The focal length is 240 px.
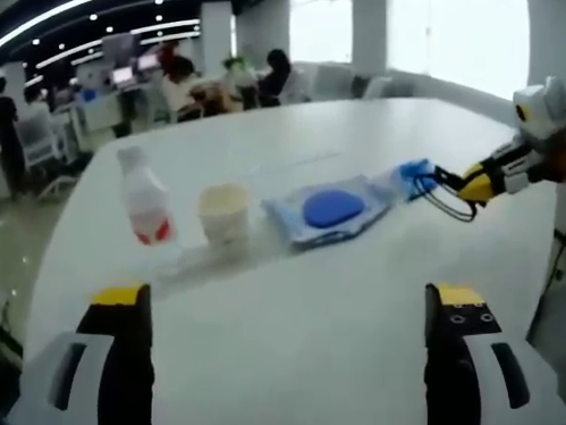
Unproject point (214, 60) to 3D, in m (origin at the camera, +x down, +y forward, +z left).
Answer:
(-3.314, 4.432, 1.546)

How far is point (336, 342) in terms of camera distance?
21.7cm

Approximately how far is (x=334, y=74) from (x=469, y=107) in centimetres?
147.7

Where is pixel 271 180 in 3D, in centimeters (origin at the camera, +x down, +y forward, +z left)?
(-6.6, 49.2, 2.3)

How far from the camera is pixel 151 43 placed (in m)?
4.11

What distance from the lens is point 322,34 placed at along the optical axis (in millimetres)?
3024

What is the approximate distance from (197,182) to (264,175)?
0.478 feet

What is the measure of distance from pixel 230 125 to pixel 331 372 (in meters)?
0.84

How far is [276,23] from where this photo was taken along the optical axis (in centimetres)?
383.8

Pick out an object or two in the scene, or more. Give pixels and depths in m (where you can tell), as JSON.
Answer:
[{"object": "cable", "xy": [456, 202]}, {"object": "wipes pack", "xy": [331, 208], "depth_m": 0.386}, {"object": "bottle", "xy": [145, 197], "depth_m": 0.223}, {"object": "paper cup", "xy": [225, 216], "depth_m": 0.268}]

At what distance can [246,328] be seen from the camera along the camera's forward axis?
0.770ft

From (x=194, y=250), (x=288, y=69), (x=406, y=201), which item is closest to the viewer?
(x=194, y=250)

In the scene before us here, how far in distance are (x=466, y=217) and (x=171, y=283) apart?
500 mm

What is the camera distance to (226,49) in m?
4.42

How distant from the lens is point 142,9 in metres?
3.16

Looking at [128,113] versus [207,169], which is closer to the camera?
[207,169]

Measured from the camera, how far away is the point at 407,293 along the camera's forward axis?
255mm

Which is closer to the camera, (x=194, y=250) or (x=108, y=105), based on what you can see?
(x=194, y=250)
